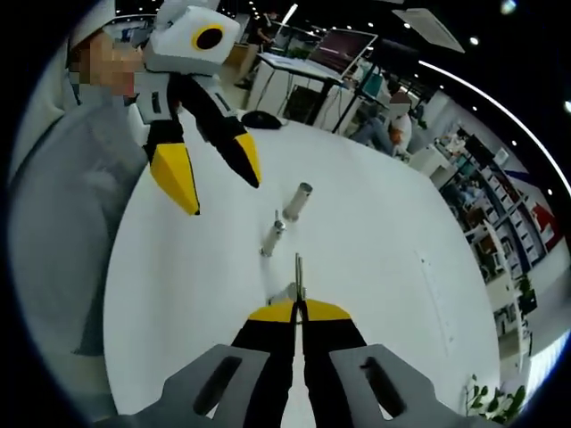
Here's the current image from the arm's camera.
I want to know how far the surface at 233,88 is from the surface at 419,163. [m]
3.57
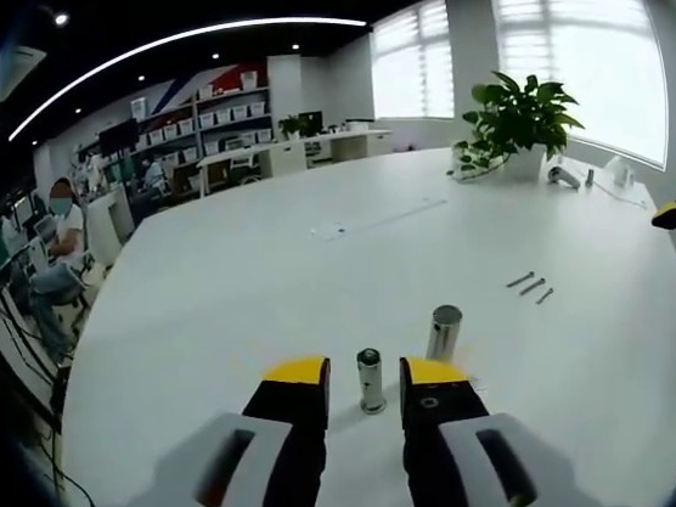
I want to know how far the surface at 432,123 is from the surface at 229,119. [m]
3.73
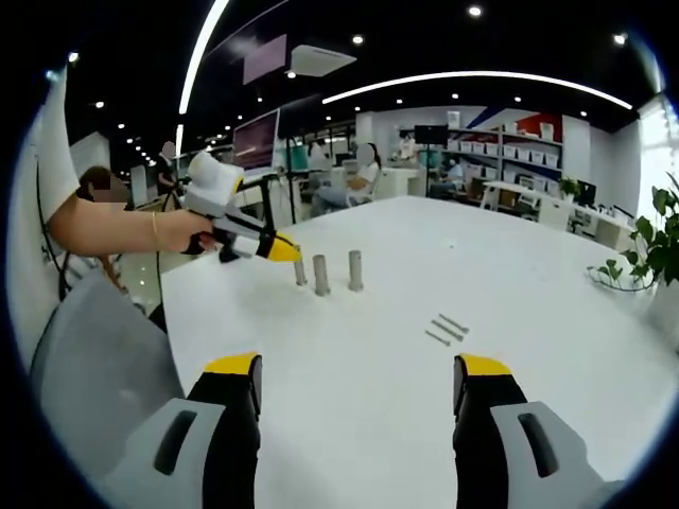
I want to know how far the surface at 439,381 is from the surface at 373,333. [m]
0.11
